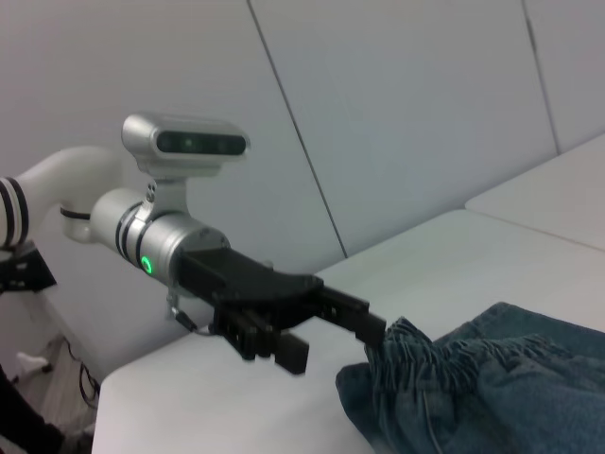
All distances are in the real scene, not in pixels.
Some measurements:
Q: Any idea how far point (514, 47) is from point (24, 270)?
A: 128.1 cm.
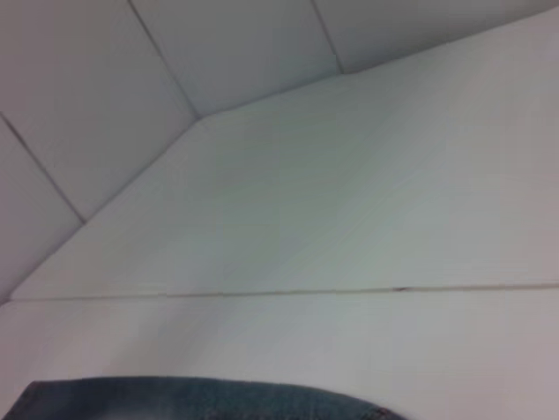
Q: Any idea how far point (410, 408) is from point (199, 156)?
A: 76.5 cm.
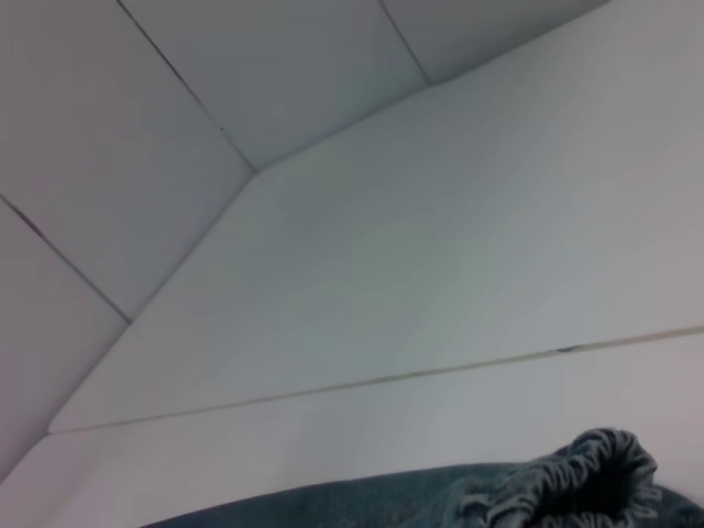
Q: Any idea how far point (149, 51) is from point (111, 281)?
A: 38.7 cm.
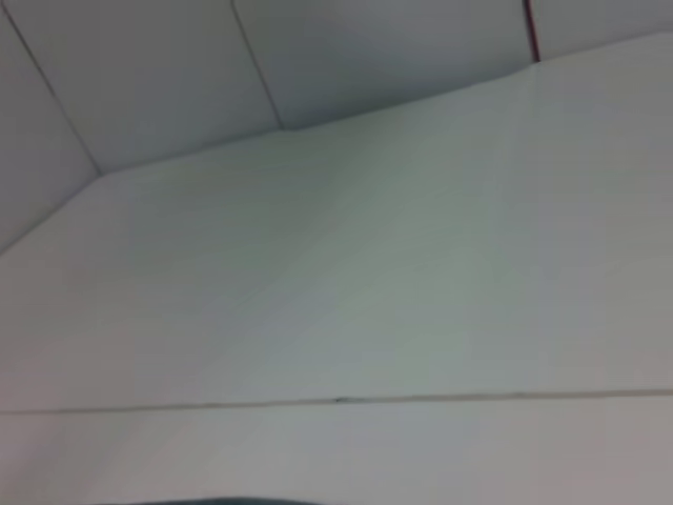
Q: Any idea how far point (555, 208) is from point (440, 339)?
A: 17.3 cm.
